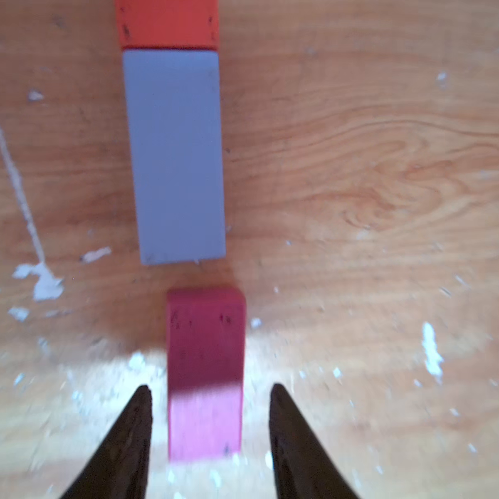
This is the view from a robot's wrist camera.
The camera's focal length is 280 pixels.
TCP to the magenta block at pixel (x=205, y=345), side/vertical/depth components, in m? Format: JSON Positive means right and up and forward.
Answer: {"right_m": -0.002, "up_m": 0.014, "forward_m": 0.009}
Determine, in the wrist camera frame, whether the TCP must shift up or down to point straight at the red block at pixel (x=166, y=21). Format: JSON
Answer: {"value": "up"}
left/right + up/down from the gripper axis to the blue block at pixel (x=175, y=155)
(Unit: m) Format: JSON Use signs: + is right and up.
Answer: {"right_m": -0.011, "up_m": 0.071}
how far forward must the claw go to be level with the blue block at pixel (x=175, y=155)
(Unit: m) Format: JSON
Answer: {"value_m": 0.027}
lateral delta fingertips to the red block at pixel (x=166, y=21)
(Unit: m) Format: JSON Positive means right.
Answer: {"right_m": -0.013}
